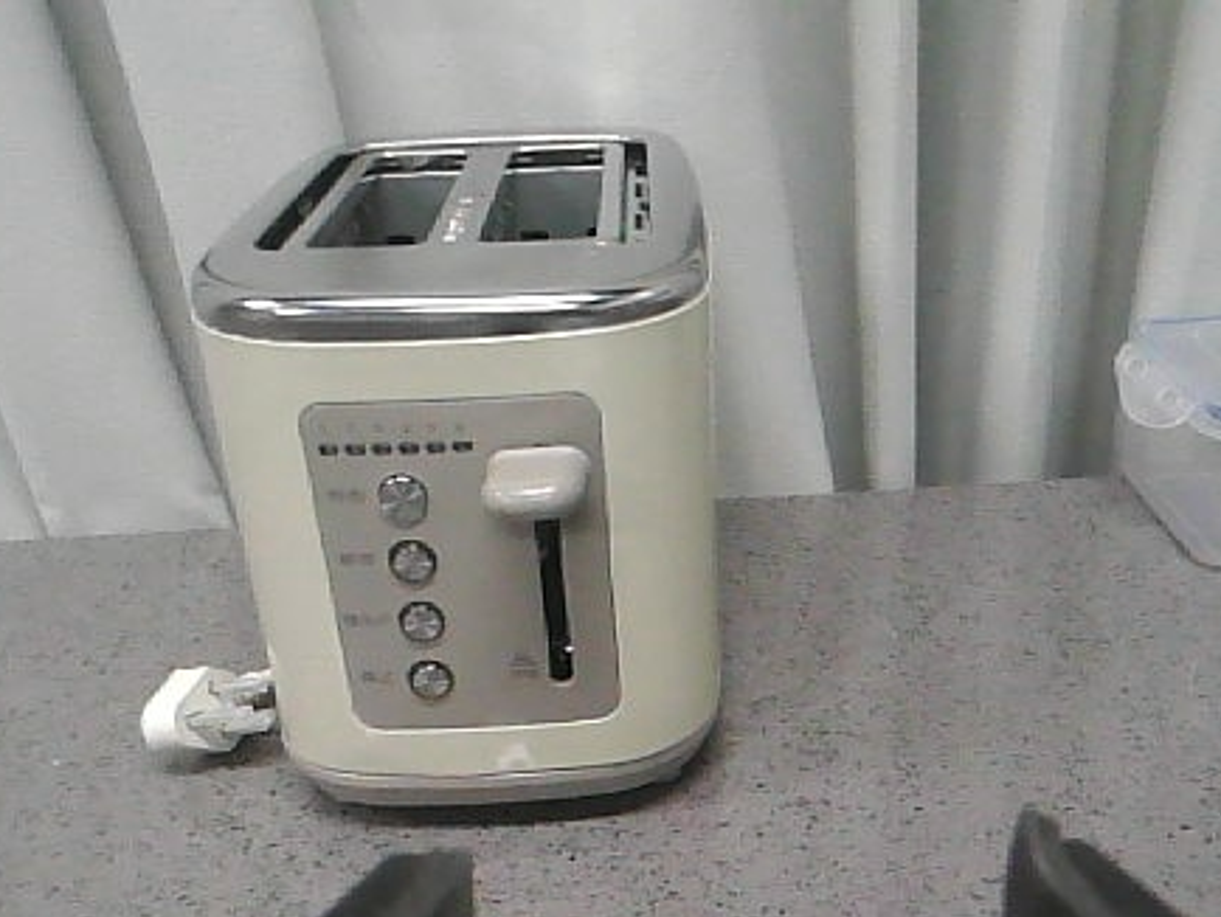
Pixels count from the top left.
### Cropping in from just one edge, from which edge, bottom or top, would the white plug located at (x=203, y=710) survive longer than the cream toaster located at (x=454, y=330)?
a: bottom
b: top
b: top

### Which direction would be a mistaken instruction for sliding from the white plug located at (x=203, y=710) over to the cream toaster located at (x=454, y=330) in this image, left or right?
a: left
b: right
a: left

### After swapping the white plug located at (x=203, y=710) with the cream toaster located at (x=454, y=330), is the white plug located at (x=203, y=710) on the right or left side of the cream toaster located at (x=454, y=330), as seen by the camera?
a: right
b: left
a: right

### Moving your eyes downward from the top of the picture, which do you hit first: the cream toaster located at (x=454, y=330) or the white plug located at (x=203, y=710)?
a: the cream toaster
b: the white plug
a: the cream toaster

